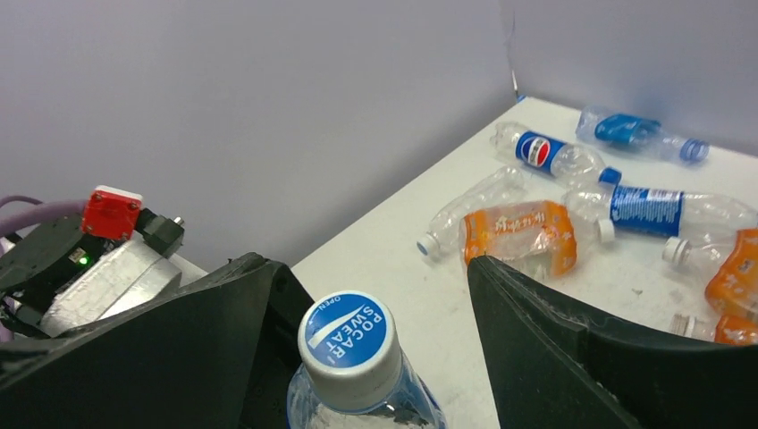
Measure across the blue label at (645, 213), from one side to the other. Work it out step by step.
Actual size ≈ 5.6 cm
Edge pixels: (643, 232), (648, 188)
Apparent size = sqrt((648 - 643)^2 + (232 - 188)^2) = 44 px
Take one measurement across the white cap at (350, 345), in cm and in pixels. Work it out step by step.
Actual size ≈ 3.5 cm
Edge pixels: (332, 294), (371, 406)
Apparent size = sqrt((371 - 332)^2 + (406 - 294)^2) = 119 px
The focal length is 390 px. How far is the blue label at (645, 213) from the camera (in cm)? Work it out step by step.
Depth = focal length * actual size / apparent size = 390 * 5.6 / 44 = 49.6 cm
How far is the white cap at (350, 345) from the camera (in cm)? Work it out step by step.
Depth = focal length * actual size / apparent size = 390 * 3.5 / 119 = 11.5 cm
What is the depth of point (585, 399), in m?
0.069
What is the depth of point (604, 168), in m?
0.580
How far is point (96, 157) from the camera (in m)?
0.563
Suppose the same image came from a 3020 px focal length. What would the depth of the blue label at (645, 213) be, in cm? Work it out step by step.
Depth = focal length * actual size / apparent size = 3020 * 5.6 / 44 = 384.4 cm
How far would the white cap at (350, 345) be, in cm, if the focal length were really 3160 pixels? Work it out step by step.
Depth = focal length * actual size / apparent size = 3160 * 3.5 / 119 = 92.9 cm
